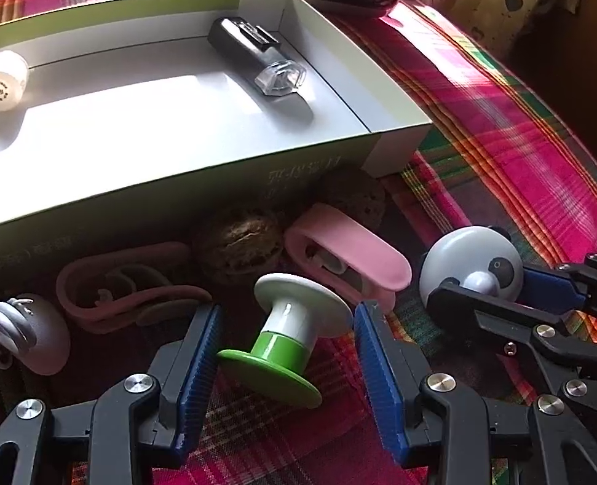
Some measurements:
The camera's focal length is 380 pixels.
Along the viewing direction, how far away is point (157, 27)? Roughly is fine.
Somewhere near 8 in.
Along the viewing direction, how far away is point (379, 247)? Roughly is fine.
Somewhere near 5 in.
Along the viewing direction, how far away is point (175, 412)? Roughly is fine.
Somewhere near 3 in.
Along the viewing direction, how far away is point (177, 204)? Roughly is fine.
Somewhere near 5 in.
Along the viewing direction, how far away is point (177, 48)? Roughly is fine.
Somewhere near 8 in.
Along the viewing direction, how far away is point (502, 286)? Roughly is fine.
Somewhere near 5 in.
